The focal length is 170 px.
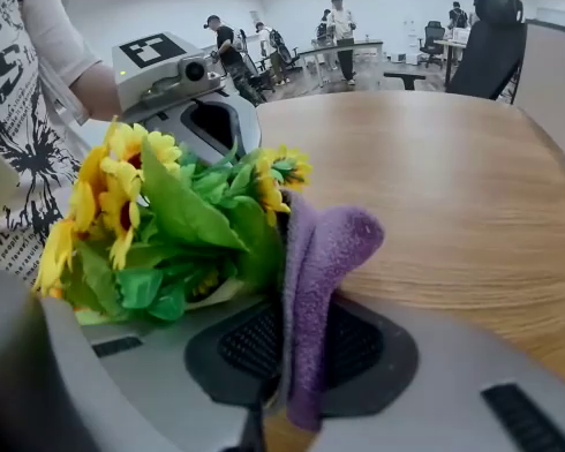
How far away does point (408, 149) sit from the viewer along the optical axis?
0.627 ft

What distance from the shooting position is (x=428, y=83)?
166.3 cm

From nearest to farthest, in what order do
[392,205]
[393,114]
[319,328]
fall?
[319,328] < [392,205] < [393,114]

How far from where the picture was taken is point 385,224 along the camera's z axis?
153 mm

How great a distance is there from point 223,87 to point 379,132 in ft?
0.794

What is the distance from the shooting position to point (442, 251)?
118mm

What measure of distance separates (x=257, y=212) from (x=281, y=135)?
11.15 inches

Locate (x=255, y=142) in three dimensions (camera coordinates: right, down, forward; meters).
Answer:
(-0.023, -0.065, 0.127)

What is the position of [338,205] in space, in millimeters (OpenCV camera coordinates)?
(62, -22, 185)

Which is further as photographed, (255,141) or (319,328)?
(255,141)

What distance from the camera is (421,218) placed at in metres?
0.140

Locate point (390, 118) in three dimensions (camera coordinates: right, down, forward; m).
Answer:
(0.196, -0.196, 0.243)

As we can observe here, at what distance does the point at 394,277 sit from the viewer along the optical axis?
0.416 ft

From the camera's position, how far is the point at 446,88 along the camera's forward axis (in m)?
1.458

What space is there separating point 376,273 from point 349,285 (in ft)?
0.082

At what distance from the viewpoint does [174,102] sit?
0.414 feet

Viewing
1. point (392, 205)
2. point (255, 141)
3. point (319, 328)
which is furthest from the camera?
point (392, 205)

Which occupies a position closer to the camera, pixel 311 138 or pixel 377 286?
pixel 377 286

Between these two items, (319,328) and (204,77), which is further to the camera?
(204,77)

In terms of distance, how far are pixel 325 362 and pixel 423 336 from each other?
0.077 metres

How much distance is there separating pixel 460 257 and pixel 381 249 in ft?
0.247

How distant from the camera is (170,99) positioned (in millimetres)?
122

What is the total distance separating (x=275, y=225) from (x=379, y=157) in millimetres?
194
